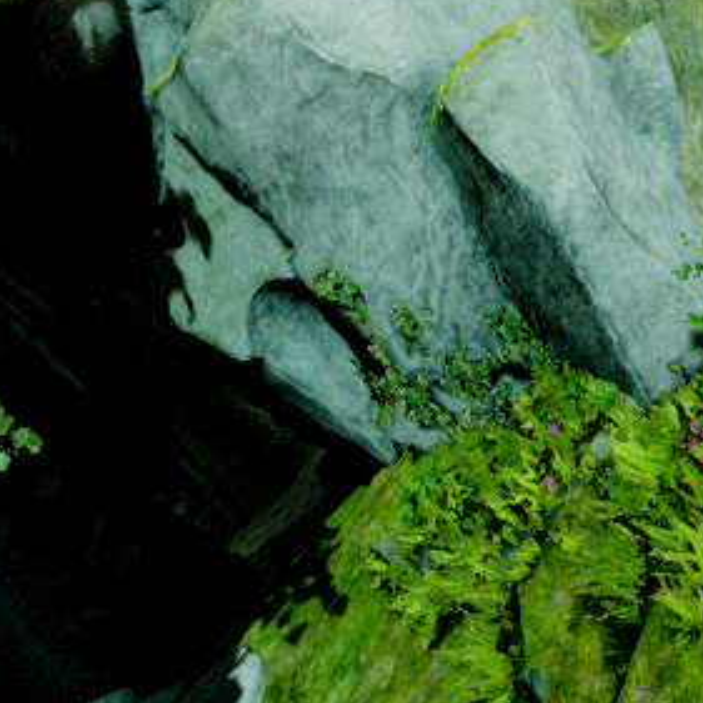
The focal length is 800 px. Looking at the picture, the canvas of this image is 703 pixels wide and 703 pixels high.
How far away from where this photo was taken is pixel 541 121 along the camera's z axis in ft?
17.5

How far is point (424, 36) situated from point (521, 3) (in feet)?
3.00

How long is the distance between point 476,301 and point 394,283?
722 millimetres

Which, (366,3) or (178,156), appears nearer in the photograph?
(366,3)

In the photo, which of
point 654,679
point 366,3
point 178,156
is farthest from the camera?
point 178,156

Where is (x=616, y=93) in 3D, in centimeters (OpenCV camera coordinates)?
(205, -200, 585)

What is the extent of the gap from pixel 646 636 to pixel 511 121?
3.33 m

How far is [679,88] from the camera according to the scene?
19.1 feet

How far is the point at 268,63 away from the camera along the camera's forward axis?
235 inches

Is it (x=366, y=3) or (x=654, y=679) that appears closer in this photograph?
(x=654, y=679)

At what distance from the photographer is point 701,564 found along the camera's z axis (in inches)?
153

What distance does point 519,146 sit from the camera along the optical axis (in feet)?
17.7

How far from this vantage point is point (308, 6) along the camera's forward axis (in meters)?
5.79

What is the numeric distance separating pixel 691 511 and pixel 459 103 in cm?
309

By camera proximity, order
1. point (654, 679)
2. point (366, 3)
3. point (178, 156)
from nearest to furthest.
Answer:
point (654, 679), point (366, 3), point (178, 156)

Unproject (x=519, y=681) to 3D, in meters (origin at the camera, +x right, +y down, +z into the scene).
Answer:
(1.07, 2.03, 5.11)

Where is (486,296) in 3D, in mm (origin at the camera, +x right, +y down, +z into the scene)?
(1179, -500, 6751)

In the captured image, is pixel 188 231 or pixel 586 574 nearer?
pixel 586 574

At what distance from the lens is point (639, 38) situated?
5764mm

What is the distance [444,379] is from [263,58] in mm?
3123

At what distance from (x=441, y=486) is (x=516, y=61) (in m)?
3.61

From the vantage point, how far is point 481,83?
5409 mm

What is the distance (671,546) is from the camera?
4099 millimetres
